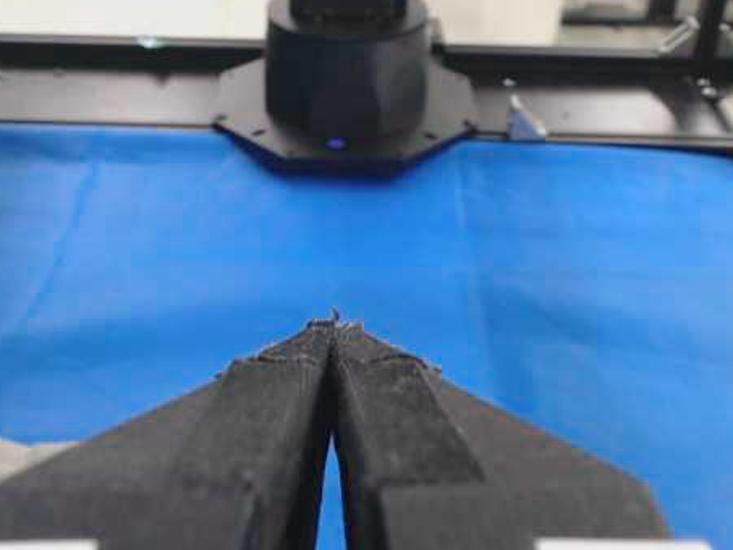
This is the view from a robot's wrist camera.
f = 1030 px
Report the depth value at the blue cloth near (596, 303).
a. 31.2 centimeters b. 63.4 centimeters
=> b
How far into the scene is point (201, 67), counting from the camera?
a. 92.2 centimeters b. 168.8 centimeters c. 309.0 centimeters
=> a
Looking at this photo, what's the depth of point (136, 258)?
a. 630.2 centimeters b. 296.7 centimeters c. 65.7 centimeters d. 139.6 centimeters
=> c
